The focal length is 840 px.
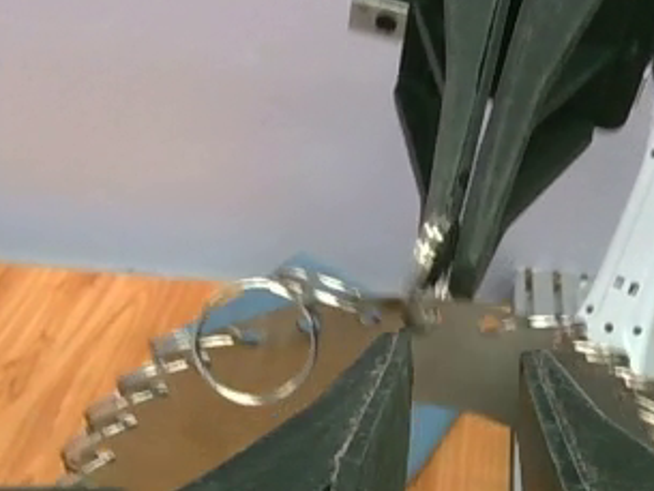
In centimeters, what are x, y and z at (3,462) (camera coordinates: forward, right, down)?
(69.2, -24.7, 16.8)

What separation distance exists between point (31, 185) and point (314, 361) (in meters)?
0.824

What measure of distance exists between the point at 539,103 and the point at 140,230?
809 mm

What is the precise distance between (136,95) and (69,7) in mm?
96

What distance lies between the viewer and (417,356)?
0.516 ft

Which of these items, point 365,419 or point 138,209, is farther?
point 138,209

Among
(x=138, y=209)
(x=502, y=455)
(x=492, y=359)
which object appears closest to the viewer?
(x=492, y=359)

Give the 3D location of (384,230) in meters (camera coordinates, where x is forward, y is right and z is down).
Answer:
(0.878, 0.062, -0.016)

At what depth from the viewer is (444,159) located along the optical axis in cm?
15.8

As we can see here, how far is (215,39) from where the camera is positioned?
0.795 m

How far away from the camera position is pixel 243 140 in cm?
85.0

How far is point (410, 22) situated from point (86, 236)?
31.21 inches

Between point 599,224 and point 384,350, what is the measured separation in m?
0.754

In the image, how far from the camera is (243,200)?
0.888 meters

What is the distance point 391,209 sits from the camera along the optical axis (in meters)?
0.865

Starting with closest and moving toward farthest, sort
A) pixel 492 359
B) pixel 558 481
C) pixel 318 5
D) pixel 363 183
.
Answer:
pixel 558 481 < pixel 492 359 < pixel 318 5 < pixel 363 183

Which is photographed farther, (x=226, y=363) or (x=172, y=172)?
(x=172, y=172)

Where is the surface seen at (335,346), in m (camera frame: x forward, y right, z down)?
(0.161, 0.002, 0.019)

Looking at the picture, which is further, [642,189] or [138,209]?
[138,209]

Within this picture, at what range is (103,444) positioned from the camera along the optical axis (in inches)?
6.63

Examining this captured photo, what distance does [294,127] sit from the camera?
830 millimetres

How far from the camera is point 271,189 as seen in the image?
875 millimetres

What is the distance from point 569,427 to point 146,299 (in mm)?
791
